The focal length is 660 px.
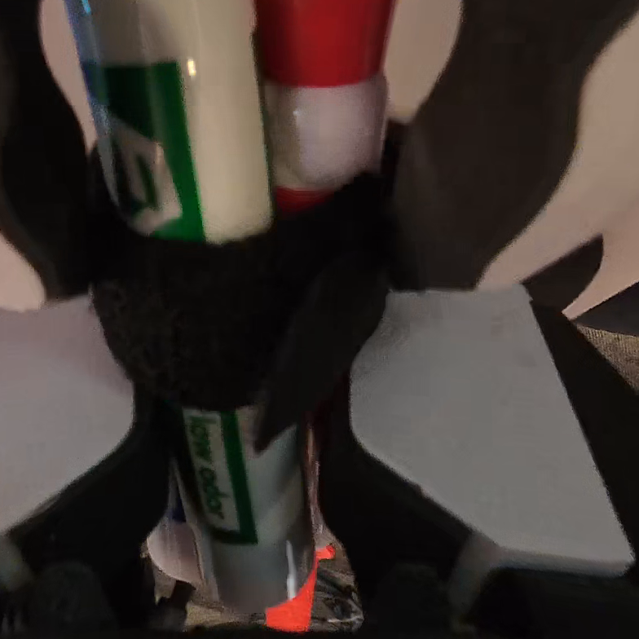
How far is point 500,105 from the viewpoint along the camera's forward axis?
0.045 meters

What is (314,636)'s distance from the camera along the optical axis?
0.191 feet

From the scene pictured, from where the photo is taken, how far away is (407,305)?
0.301ft

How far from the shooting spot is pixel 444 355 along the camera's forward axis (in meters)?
0.086

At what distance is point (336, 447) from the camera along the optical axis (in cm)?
7.9

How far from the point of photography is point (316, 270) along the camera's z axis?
0.067m
